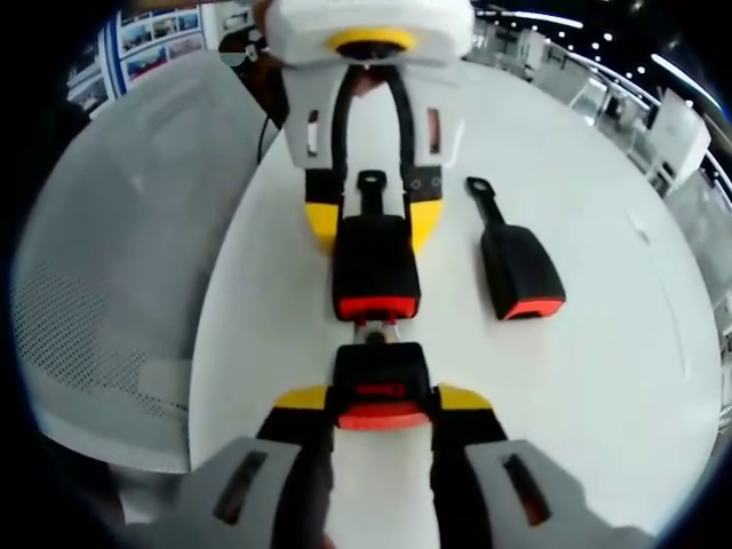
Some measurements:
Question: Is the spot at pixel column 343, row 114 set back farther from the camera than the spot at pixel column 485, row 187? Return a boolean.
Answer: false

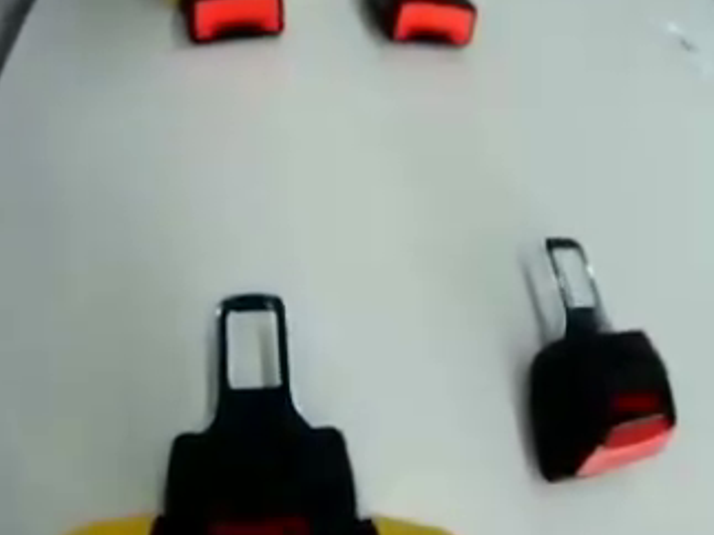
Question: Is the spot at pixel column 275, row 381 set back farther from the camera than the spot at pixel column 257, row 96? Return a boolean.
Answer: false

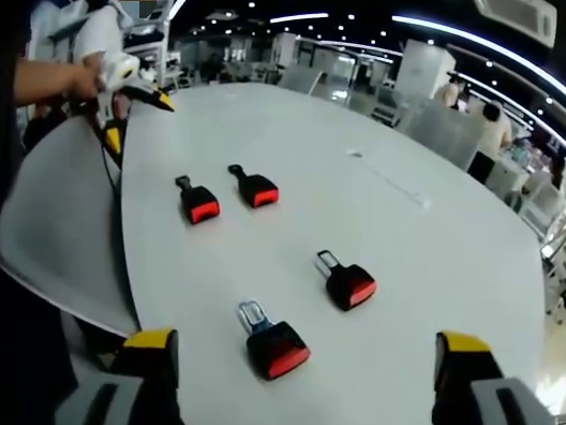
Question: Is the spot at pixel column 108, row 193 set back farther from the camera than the spot at pixel column 112, row 266? Return a boolean.
Answer: true

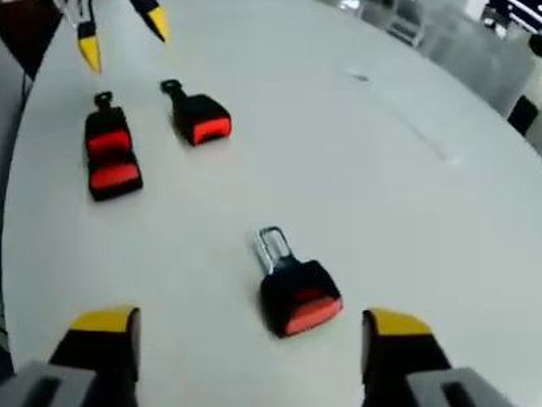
Question: Is the spot at pixel column 180, row 340 set back farther from the camera than the spot at pixel column 432, row 296? Return a boolean.
Answer: false

